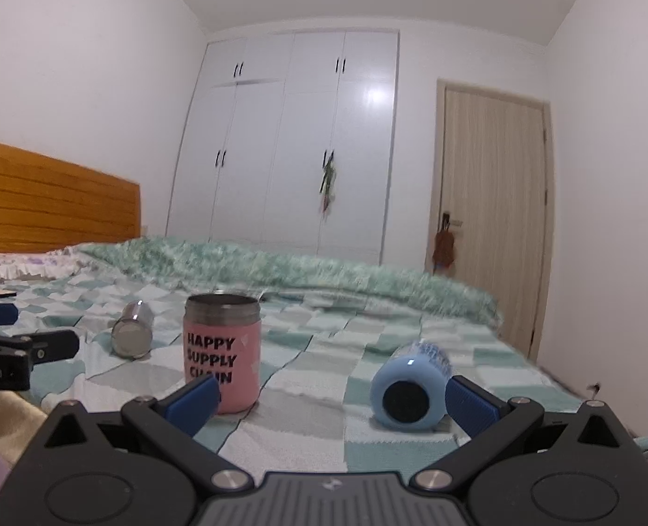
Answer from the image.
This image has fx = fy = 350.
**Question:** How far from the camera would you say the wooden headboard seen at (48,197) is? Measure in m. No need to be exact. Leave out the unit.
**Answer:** 1.4

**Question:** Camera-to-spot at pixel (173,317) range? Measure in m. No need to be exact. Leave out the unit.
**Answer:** 0.7

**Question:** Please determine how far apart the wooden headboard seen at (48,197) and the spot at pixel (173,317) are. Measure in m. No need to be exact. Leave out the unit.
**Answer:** 1.4

